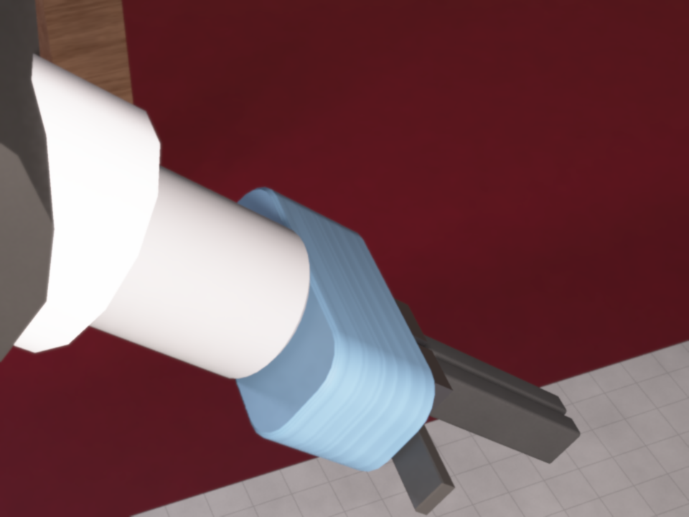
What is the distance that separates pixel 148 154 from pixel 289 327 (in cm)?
7.3

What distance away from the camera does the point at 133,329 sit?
36.8 centimetres

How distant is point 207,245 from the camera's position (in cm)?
36.5

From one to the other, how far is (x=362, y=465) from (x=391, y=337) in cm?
4.1

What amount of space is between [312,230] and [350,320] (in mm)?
46

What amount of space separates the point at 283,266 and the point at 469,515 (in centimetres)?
53.5

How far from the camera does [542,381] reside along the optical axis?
217.0 centimetres

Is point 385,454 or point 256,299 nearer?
point 256,299

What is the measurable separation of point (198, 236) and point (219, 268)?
11 mm

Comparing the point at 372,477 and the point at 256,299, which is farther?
the point at 372,477

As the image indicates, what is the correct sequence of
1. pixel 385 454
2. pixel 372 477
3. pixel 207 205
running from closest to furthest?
pixel 207 205 < pixel 385 454 < pixel 372 477

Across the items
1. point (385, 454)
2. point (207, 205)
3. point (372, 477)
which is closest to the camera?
point (207, 205)

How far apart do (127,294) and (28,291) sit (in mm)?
54

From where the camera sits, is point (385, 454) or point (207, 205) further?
point (385, 454)

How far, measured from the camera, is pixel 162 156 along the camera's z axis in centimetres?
264.1

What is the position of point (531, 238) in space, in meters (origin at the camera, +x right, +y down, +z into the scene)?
(0.356, -0.039, 2.457)

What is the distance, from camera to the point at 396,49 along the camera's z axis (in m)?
2.964

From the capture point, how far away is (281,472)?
2.973 ft

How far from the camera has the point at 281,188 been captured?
8.411 ft

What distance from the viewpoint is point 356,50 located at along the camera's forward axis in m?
2.960

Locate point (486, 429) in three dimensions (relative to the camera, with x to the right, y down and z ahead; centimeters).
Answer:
(5.2, 6.2, 47.0)

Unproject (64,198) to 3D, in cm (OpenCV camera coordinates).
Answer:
(-7.0, -1.5, 32.2)

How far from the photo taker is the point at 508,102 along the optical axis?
2.807 meters
